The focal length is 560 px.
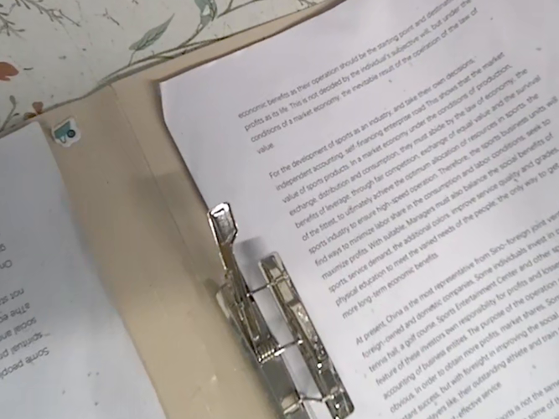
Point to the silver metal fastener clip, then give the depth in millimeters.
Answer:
(284, 327), 259 millimeters

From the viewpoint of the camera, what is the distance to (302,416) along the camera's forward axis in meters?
0.255

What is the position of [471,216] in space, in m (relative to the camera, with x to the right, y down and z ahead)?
(0.100, 0.003, 0.297)

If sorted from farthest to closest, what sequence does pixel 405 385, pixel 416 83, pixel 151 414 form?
pixel 416 83, pixel 405 385, pixel 151 414

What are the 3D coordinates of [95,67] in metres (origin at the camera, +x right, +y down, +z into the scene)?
(-0.090, -0.066, 0.273)

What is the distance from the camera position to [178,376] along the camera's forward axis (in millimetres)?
250

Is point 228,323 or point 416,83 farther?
point 416,83

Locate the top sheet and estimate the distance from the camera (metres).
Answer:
(473,230), 0.295 metres

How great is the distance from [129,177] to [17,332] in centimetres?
7.7

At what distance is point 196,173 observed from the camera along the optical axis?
26.8cm

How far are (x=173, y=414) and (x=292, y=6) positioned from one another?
20.1 cm

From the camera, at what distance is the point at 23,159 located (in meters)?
0.251

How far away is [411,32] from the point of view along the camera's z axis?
1.023 ft

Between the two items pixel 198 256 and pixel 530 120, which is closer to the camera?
pixel 198 256

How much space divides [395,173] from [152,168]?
0.122 meters

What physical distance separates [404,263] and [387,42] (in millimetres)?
114

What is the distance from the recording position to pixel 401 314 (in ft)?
0.910

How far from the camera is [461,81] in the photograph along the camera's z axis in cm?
31.2

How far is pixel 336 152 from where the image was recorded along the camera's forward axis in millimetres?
287
